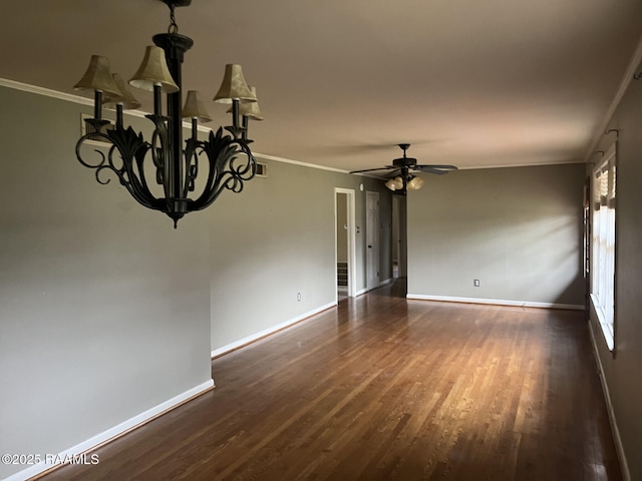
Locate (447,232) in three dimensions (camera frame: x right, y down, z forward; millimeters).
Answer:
(2125, -126, 8062)

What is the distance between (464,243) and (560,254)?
1.41 m

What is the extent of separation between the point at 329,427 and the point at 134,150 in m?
2.50

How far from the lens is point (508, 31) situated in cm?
204

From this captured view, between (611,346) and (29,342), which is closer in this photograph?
(29,342)

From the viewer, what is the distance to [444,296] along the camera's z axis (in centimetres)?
814

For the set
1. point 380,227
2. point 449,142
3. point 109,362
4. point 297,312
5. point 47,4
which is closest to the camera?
point 47,4

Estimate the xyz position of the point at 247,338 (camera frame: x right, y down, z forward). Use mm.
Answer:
(-860, 1141, 5617)

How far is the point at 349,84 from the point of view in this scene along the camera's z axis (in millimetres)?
2807

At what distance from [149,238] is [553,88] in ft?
9.52

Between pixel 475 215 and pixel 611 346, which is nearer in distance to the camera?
pixel 611 346

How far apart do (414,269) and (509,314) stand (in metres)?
1.81

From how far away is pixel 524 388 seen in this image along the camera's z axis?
4078 millimetres

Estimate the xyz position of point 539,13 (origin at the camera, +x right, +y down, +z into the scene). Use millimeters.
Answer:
(849, -884, 1874)

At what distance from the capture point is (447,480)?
2.72 m

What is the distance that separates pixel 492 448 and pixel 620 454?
72cm

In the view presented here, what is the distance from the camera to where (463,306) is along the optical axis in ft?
25.2

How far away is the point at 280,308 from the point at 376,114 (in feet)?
11.1

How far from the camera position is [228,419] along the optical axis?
3566 mm

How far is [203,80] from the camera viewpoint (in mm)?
2732

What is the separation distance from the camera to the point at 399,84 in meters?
2.82

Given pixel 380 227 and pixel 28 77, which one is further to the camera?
pixel 380 227

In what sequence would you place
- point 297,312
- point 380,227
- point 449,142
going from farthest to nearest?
point 380,227
point 297,312
point 449,142
